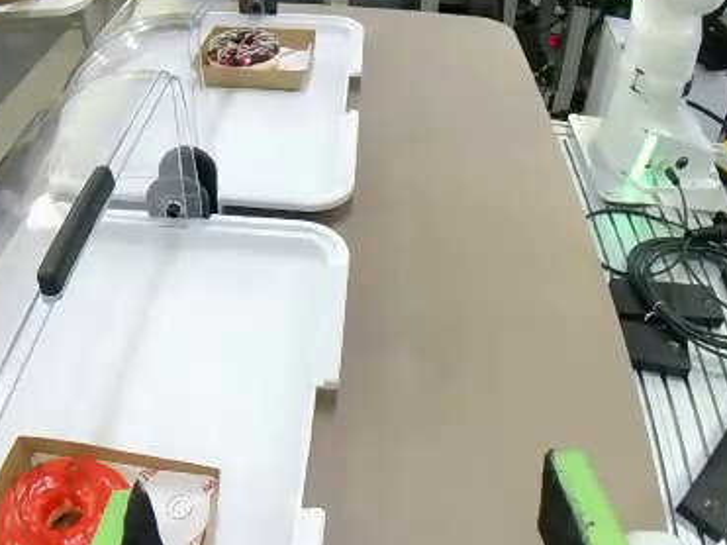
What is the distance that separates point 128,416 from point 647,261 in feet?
2.248

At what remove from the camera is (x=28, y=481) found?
0.399 m

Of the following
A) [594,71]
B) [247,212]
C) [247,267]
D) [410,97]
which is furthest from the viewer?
[594,71]

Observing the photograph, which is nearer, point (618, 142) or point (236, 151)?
point (236, 151)

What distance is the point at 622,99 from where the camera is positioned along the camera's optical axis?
977mm

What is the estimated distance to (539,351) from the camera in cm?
57.0

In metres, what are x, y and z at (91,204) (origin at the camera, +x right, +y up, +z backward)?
(-0.136, 0.034, -0.337)

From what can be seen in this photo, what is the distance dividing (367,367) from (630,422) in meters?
0.212

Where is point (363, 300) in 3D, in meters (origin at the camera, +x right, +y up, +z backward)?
(0.000, -0.024, -0.594)

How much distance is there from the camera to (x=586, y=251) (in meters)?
0.670

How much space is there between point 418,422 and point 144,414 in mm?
198

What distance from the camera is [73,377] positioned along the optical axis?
499 millimetres

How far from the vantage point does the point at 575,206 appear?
28.48 inches

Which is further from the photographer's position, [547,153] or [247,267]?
[547,153]

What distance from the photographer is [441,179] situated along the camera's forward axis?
73.5cm

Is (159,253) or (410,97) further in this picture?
(410,97)

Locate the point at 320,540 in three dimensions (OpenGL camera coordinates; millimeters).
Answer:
(-24, -161, -409)

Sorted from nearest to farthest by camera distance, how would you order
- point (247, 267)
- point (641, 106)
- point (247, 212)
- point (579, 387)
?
point (579, 387) → point (247, 267) → point (247, 212) → point (641, 106)

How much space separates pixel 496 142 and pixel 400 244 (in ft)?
0.750

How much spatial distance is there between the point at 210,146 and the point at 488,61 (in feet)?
1.441

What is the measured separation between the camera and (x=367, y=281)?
61.3 centimetres

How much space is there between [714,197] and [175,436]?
2.906 feet

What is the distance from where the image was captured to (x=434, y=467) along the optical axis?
482mm
